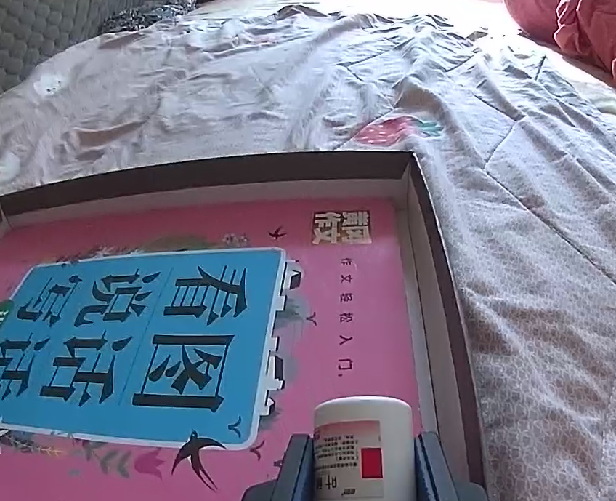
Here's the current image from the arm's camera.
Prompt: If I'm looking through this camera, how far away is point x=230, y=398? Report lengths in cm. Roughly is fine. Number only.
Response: 16

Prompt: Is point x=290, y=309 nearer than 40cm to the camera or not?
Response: yep

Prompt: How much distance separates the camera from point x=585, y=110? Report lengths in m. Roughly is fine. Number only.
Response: 0.42

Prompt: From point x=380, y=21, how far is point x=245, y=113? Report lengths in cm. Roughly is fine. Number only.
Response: 51

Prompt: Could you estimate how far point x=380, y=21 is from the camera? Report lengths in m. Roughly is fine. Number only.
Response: 0.77

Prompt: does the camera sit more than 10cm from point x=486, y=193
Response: yep

